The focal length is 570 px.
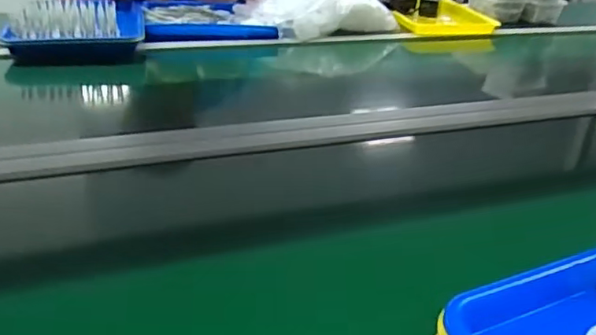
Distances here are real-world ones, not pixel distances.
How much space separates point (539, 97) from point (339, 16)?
0.611 metres

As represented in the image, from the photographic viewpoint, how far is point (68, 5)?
3.575 feet

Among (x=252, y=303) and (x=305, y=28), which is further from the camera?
(x=305, y=28)

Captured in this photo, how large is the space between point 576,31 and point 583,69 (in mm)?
113

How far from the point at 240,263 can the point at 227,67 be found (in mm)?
661

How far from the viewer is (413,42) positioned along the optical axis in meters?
1.333

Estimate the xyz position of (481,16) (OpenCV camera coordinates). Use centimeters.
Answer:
(44.3, -36.4, 134.9)

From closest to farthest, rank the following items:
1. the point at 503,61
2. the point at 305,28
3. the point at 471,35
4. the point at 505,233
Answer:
the point at 505,233, the point at 305,28, the point at 471,35, the point at 503,61

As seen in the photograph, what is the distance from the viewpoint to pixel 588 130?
1.532m

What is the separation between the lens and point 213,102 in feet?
5.193

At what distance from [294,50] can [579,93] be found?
2.603 ft

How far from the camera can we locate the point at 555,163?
1.652 metres

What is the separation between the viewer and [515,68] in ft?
4.876

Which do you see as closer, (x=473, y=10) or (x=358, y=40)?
(x=358, y=40)

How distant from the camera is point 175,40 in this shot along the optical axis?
1134 millimetres

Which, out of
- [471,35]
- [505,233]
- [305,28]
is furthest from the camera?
[471,35]

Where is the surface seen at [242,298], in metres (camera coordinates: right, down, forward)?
(-0.078, 0.186, 0.828)

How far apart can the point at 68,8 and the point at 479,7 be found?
0.936m

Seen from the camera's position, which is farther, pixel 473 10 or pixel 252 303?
pixel 473 10

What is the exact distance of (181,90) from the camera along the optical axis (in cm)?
152.7

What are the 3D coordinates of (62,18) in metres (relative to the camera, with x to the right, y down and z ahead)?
(-0.428, -0.272, 1.065)

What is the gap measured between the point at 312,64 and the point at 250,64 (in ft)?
0.769

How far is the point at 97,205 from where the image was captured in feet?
6.143
